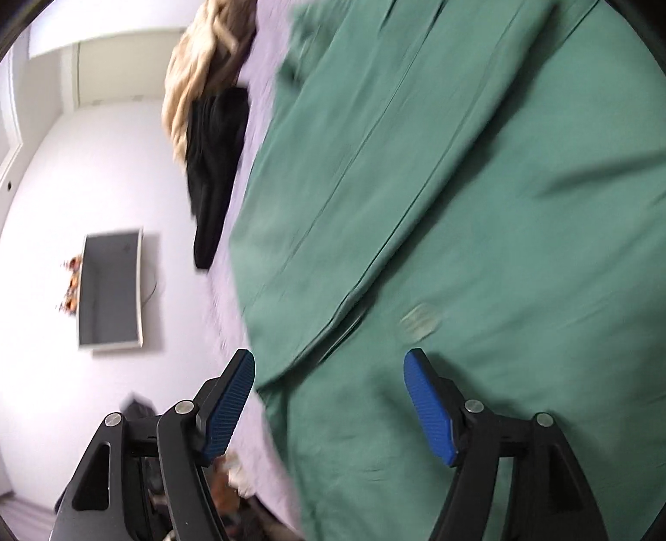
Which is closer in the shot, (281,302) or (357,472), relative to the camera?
(357,472)

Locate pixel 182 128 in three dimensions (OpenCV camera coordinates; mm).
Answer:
(-406, -395, 570)

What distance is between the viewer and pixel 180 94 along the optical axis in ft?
1.602

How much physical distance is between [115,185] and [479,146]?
2.067m

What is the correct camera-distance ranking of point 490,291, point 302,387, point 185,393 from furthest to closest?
point 185,393 → point 302,387 → point 490,291

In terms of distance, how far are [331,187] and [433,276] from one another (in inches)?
3.46

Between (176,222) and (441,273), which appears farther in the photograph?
(176,222)

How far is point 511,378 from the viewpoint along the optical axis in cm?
7.5

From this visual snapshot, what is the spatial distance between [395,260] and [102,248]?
1703mm

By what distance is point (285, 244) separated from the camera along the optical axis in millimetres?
215

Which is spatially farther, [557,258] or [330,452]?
[330,452]

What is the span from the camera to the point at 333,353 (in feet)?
0.570

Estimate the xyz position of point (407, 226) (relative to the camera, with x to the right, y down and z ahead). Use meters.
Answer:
(0.033, -0.020, 0.114)

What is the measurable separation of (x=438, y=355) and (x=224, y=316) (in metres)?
0.441

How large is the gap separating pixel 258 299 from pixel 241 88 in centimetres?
41.8

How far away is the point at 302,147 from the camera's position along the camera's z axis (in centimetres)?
18.5

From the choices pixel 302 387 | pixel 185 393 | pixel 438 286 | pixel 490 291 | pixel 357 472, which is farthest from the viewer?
pixel 185 393

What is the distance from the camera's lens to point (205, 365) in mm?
1259

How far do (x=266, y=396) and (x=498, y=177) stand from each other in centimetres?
28.1

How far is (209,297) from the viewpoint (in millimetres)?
605

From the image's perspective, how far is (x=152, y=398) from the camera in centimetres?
102.5

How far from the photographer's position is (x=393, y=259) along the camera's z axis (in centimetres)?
12.8

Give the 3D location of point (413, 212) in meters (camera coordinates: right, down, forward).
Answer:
(0.035, -0.025, 0.110)
